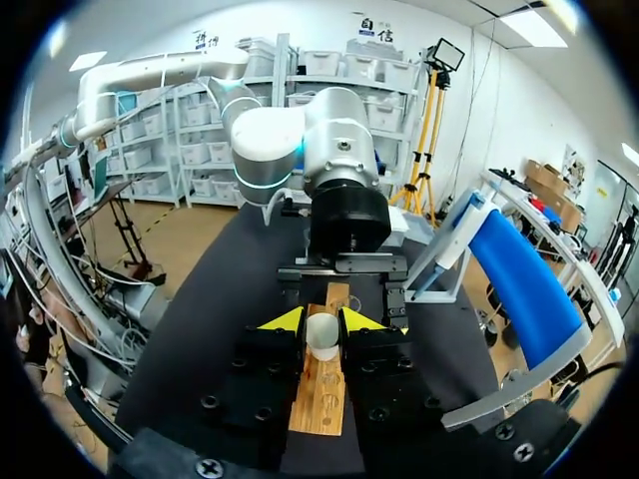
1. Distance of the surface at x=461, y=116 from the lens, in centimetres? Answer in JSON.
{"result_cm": 176.0}
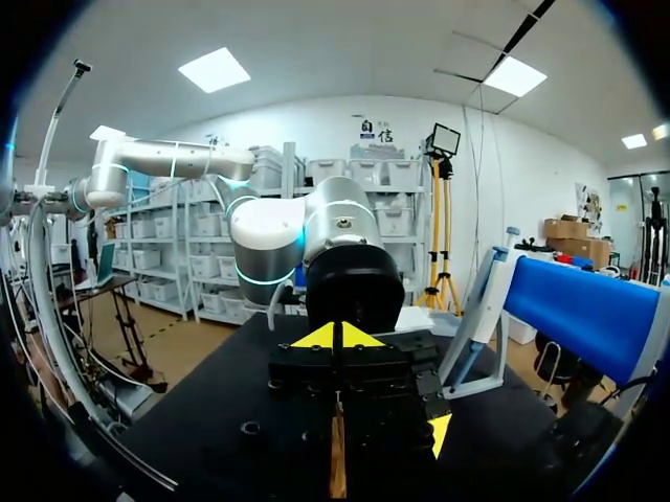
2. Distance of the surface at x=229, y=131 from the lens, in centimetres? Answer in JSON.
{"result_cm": 235.0}
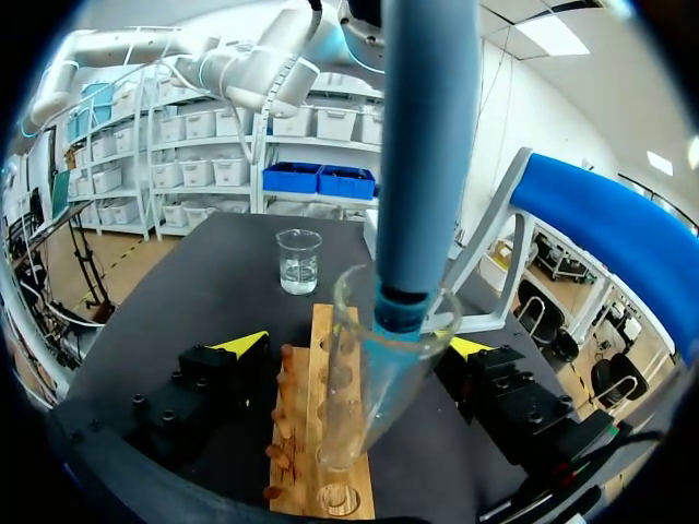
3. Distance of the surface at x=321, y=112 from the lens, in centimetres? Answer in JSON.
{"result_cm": 132.5}
